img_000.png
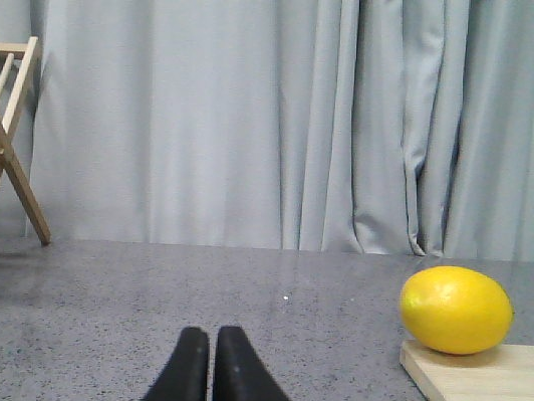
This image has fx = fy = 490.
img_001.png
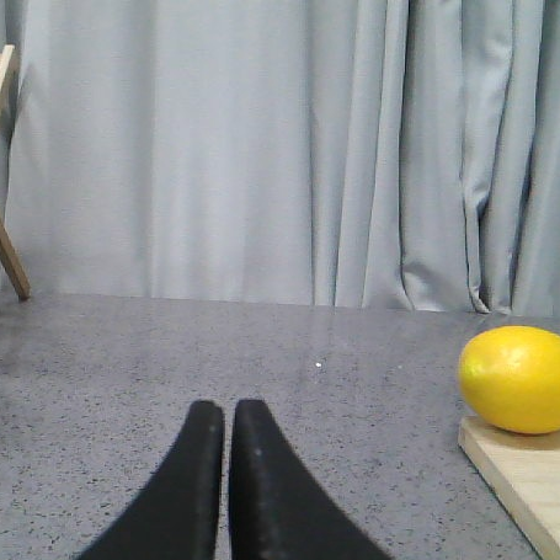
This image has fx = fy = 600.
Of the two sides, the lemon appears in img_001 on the right.
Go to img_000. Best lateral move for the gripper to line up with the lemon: right.
